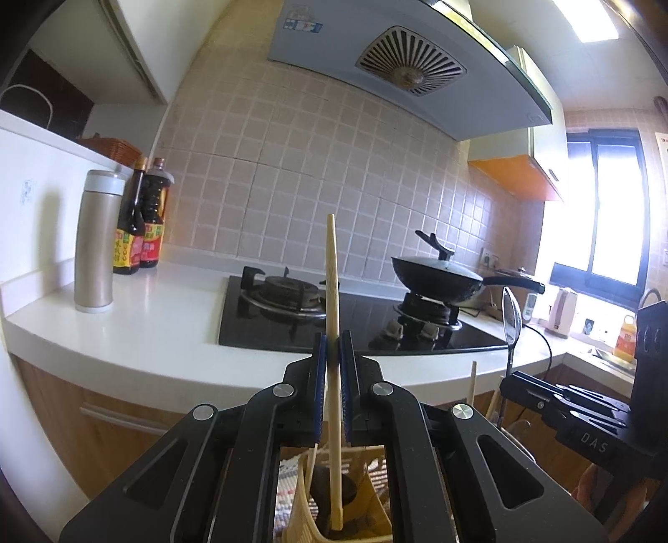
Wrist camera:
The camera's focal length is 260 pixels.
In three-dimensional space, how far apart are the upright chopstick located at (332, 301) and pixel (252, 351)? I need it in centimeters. 22.1 cm.
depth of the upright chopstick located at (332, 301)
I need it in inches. 5.3 in.
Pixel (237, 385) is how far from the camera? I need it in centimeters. 23.2 cm.
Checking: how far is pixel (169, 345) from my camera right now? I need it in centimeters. 25.7 cm.
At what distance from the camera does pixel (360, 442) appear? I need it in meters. 0.070 m.
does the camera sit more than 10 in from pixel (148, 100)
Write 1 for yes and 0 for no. 1
